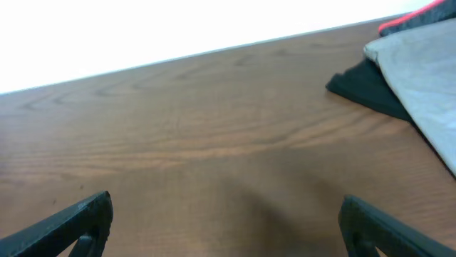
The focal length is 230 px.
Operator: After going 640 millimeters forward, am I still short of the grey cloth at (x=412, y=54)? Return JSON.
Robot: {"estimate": false}
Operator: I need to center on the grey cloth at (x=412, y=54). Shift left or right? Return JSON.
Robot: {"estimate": "right"}
